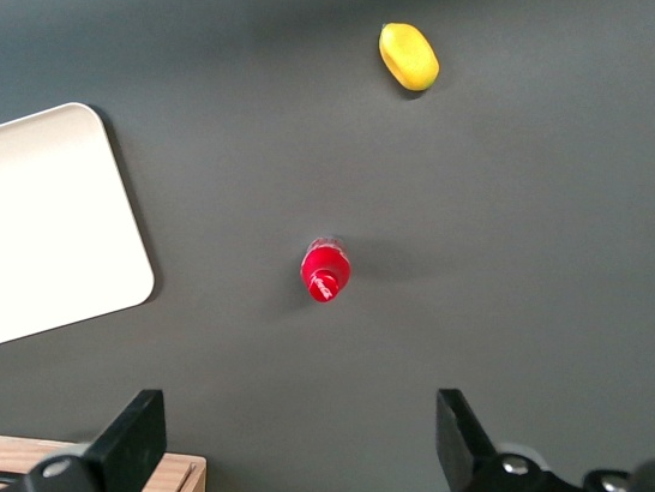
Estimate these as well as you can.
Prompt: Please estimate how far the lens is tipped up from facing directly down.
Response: 8°.

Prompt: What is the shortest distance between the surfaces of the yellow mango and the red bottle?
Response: 0.20 metres.

